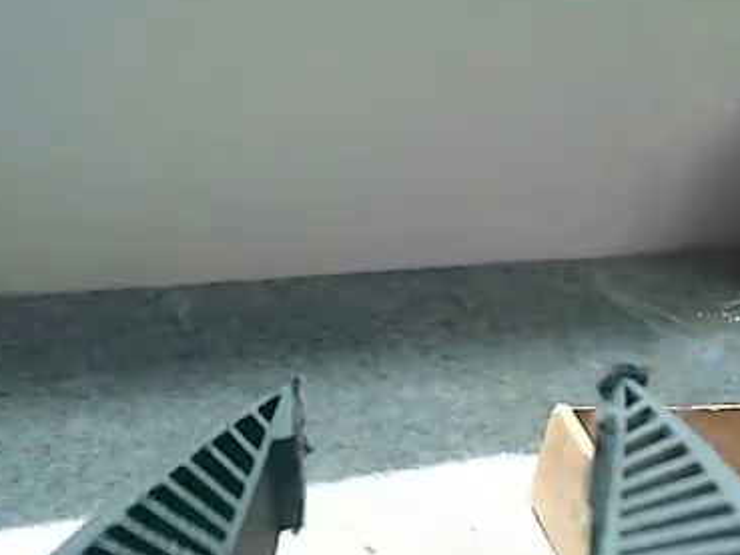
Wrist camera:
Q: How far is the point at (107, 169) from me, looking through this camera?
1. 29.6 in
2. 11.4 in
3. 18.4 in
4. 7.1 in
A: 3.
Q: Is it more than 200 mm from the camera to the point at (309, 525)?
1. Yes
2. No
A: 1.
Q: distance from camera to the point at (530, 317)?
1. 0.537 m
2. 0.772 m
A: 1.
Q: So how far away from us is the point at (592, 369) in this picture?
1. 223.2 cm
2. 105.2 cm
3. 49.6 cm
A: 3.
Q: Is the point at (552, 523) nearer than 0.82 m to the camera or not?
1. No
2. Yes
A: 2.
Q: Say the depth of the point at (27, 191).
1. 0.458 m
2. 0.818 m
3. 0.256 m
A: 1.
